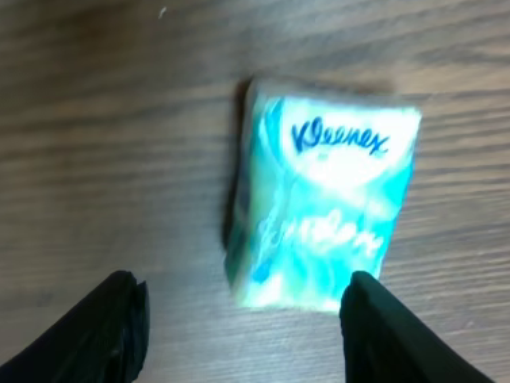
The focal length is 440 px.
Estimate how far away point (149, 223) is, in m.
0.166
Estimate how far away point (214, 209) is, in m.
0.166
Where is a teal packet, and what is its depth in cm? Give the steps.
Pixel: (326, 138)
Opposite edges: (237, 189), (396, 214)
Apparent span = √((396 − 237)² + (214 − 189)²) = 161 px
Actual span ≈ 5.0 cm
Depth = focal length × actual span / apparent span = 440 × 5.0 / 161 = 13.7 cm
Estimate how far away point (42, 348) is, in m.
0.062
